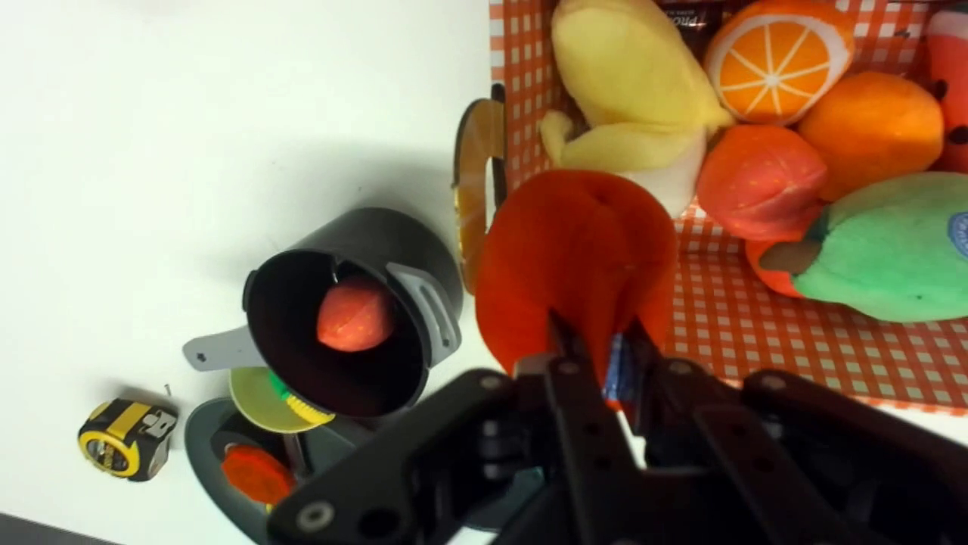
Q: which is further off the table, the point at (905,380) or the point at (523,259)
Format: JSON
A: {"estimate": "point at (523,259)"}
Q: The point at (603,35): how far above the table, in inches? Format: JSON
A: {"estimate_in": 3.1}
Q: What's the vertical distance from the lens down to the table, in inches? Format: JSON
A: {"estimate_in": 12.3}
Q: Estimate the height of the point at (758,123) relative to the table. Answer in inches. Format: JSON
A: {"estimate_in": 1.5}
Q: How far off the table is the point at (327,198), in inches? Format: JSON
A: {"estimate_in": 0.0}
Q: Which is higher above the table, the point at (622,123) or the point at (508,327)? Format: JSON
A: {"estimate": "point at (508,327)"}
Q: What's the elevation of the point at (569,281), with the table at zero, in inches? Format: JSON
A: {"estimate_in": 7.1}
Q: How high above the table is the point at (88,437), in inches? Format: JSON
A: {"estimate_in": 2.0}
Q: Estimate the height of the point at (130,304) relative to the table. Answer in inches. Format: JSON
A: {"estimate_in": 0.0}
